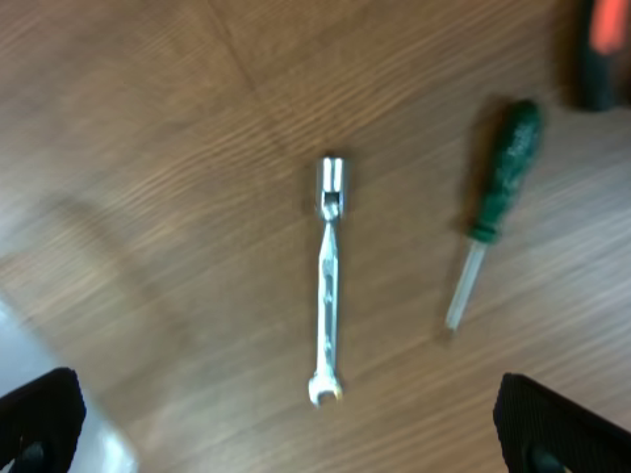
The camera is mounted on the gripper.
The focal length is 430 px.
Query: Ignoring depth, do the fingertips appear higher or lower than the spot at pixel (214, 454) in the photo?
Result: The fingertips are higher in the photo.
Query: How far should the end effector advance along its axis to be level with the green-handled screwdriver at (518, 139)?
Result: Roughly 14 centimetres ahead of the tips.
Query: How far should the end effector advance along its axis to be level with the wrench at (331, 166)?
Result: Roughly 15 centimetres ahead of the tips.
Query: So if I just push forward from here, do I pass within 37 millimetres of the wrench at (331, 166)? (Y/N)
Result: Y
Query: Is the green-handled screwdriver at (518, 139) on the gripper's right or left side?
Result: The answer is right.
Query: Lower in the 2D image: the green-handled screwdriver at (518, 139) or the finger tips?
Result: The finger tips are lower in the 2D image.
